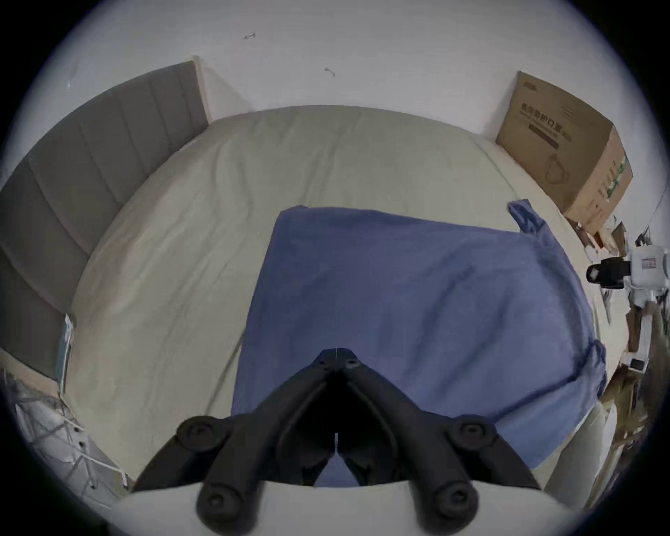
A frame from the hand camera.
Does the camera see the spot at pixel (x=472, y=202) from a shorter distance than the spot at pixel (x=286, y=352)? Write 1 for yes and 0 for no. 0
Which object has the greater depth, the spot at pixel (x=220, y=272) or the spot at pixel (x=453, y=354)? The spot at pixel (x=220, y=272)
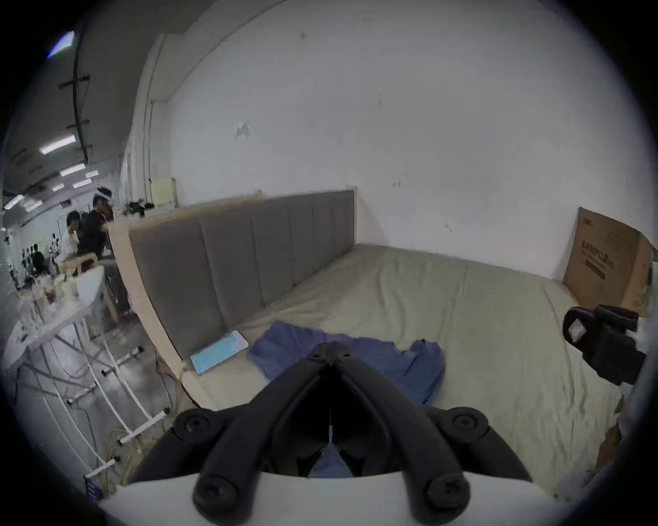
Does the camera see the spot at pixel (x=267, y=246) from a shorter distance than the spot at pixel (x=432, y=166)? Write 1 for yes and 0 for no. 1
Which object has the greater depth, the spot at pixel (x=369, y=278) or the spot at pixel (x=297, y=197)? The spot at pixel (x=369, y=278)
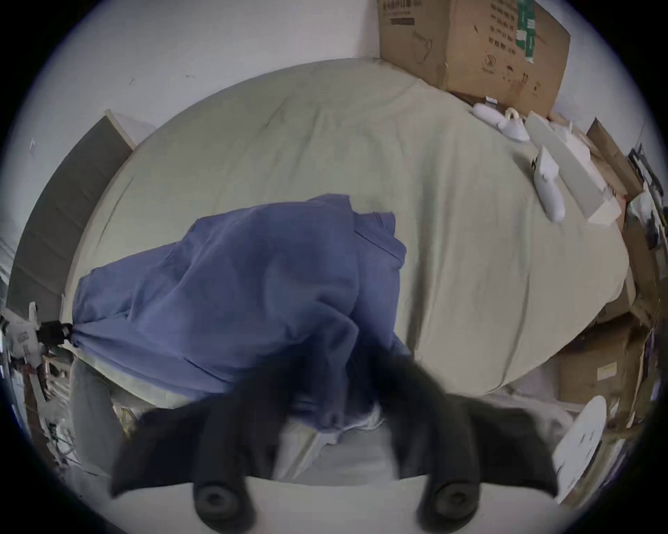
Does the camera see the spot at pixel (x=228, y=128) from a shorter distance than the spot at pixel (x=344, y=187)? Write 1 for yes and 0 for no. 0
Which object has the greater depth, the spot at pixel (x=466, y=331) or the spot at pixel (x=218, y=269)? The spot at pixel (x=218, y=269)
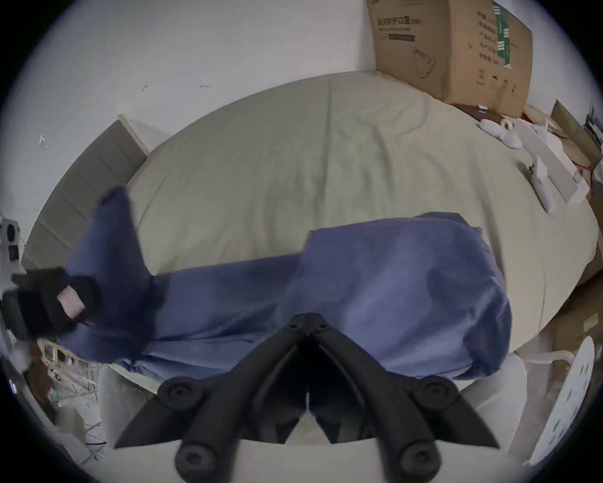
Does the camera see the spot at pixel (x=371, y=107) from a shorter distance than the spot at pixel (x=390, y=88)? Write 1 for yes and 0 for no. 1
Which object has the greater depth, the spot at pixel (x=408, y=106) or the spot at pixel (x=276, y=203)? The spot at pixel (x=408, y=106)
